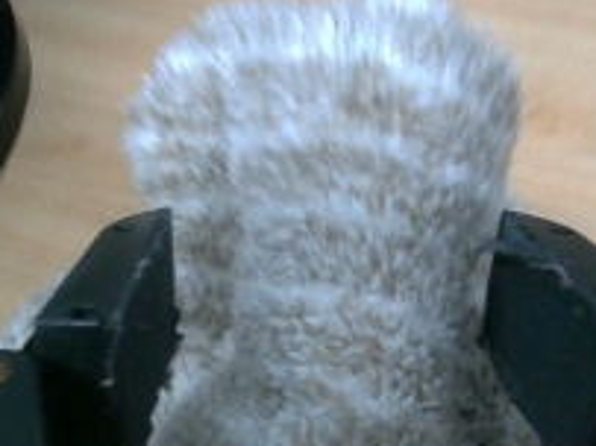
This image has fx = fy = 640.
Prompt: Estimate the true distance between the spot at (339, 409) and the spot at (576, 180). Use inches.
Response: Approximately 4.8in.

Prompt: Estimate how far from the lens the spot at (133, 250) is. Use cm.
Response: Estimated at 8.6cm.

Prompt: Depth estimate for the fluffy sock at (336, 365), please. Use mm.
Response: Its depth is about 99mm.

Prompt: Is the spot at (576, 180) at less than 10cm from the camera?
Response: no

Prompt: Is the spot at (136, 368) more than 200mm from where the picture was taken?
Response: no

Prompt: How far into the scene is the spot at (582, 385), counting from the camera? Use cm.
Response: Roughly 7.5cm.

